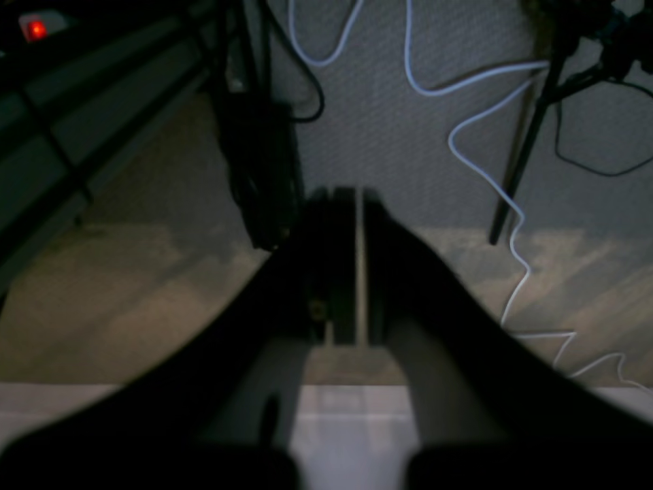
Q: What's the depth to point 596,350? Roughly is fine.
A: Approximately 1.03 meters
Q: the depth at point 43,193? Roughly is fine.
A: Approximately 0.19 meters
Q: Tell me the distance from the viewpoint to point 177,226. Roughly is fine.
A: Approximately 0.76 meters
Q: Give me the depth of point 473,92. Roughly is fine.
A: Approximately 0.60 meters
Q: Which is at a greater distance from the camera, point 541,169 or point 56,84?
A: Point 541,169
